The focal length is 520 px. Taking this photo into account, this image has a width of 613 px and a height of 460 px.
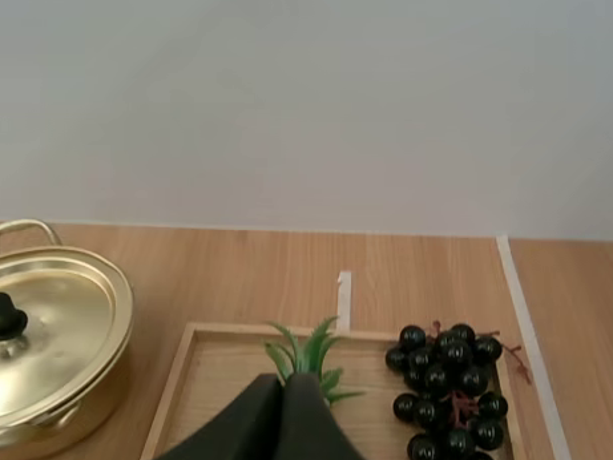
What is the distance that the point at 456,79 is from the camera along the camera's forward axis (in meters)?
0.426

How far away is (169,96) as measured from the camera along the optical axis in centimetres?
46.4

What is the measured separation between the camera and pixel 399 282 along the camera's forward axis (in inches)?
19.29

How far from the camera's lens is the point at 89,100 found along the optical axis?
0.474 m

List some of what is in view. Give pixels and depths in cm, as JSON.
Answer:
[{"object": "leaves", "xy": [307, 355], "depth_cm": 35.5}, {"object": "grapes", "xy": [450, 398], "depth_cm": 35.3}, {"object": "tray", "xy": [201, 372], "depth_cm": 41.3}]

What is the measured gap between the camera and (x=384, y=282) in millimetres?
491

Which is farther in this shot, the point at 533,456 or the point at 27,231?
the point at 27,231

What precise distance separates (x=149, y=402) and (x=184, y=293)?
0.115m

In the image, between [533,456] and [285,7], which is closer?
[533,456]

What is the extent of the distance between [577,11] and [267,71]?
0.246 meters

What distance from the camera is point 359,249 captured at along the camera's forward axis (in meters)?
0.527

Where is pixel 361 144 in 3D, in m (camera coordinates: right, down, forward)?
(0.051, -0.079, 0.477)

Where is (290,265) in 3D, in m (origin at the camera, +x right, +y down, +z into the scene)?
(-0.015, 0.035, 0.515)

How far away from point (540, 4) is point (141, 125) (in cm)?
35.0

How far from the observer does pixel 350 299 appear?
477 mm

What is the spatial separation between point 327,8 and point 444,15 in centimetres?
9.0

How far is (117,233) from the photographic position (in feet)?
1.846

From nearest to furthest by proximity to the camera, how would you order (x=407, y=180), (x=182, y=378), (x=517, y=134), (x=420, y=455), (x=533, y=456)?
(x=420, y=455), (x=533, y=456), (x=182, y=378), (x=517, y=134), (x=407, y=180)
